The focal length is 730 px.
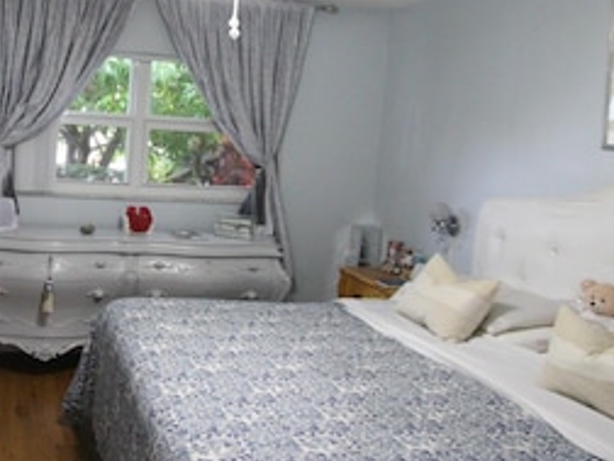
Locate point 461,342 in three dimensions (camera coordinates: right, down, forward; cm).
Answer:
(60, 45, 319)

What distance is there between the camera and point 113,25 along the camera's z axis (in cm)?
420

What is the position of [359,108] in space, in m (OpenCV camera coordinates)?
(0.32, -0.84, 5.04)

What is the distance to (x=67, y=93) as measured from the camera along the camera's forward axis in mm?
4171

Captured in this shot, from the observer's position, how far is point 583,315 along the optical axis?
10.3 feet

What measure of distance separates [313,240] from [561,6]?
7.02 feet

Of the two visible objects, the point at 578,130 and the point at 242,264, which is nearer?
the point at 578,130

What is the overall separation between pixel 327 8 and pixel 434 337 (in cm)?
247

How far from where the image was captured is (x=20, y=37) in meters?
4.01

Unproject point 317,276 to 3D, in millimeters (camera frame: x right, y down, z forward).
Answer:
(36, 305, 5112)

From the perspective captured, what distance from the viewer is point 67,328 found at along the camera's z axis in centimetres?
400

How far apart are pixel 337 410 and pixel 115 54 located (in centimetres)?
290

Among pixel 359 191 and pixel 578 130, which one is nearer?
pixel 578 130

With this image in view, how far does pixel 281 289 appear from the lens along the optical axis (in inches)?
176

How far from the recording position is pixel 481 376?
2.78m

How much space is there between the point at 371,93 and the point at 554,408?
2973mm

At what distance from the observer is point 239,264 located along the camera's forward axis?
14.3ft

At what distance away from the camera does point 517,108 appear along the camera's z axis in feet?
12.9

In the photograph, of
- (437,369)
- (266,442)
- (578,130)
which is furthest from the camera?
(578,130)

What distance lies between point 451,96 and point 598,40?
104 centimetres

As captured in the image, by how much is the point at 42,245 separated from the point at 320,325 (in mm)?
1679

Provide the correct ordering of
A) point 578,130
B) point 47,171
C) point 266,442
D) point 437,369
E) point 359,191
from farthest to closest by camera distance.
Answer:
point 359,191, point 47,171, point 578,130, point 437,369, point 266,442

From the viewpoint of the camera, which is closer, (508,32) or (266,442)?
(266,442)
